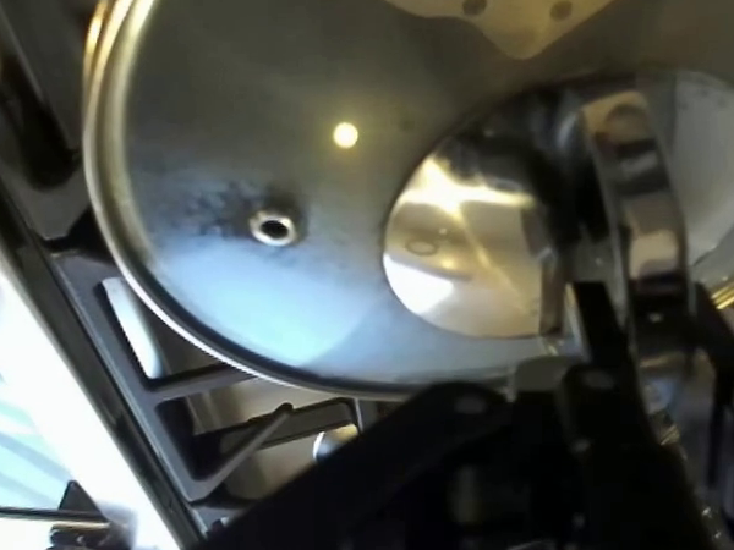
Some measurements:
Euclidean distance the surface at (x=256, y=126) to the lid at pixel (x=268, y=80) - 1 cm
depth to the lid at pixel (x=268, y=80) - 17 cm
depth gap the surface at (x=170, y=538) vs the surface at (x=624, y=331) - 42 cm
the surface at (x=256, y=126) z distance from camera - 17 cm
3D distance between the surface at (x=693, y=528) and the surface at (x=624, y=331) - 6 cm
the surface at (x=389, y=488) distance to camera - 10 cm
